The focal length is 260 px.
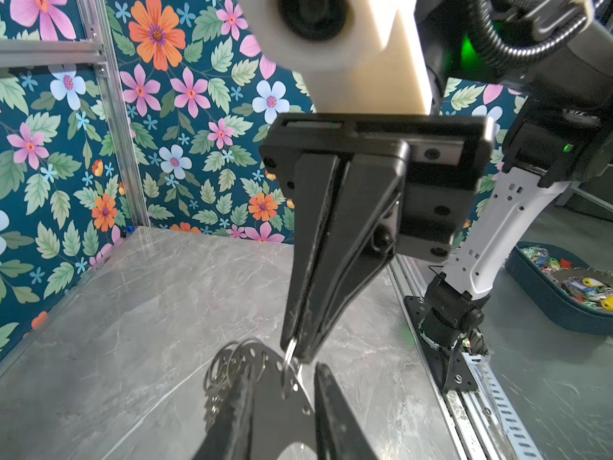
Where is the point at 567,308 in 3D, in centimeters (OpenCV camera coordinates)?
(57.6, 16.2, 62.0)

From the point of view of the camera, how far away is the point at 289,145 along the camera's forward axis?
12.6 cm

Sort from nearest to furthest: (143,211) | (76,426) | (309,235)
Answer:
(309,235), (76,426), (143,211)

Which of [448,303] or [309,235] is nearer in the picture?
[309,235]

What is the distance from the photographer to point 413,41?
0.307 ft

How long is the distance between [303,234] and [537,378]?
656 mm

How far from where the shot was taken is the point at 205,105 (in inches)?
23.91

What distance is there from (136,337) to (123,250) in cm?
26.1

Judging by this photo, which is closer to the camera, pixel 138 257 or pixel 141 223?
pixel 138 257

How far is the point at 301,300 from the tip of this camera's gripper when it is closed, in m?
0.03

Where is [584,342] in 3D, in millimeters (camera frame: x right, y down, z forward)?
(607, 231, 616)

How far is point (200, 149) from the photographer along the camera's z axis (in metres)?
0.66

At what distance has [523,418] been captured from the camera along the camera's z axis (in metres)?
0.46

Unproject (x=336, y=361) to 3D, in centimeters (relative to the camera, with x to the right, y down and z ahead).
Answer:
(5.3, 22.8, 48.0)

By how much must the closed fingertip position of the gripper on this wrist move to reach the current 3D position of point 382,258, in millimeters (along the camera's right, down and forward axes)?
(47, -38, 44)

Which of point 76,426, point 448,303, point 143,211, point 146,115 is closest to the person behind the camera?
point 76,426

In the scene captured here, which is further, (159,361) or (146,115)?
(146,115)

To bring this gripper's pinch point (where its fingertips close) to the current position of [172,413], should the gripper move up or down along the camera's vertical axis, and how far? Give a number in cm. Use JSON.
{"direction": "down", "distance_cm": 20.4}

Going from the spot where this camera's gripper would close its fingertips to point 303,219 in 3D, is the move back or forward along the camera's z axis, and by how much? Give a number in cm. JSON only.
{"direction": "forward", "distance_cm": 1.9}

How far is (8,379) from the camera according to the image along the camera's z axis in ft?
1.17

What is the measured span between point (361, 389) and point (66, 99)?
75.6cm

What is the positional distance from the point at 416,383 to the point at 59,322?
25.95 inches

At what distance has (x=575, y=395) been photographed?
509mm

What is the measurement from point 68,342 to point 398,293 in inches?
26.77

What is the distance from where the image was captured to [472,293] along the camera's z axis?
444 millimetres

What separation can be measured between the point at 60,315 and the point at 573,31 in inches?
28.77

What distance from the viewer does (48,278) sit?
18.24 inches
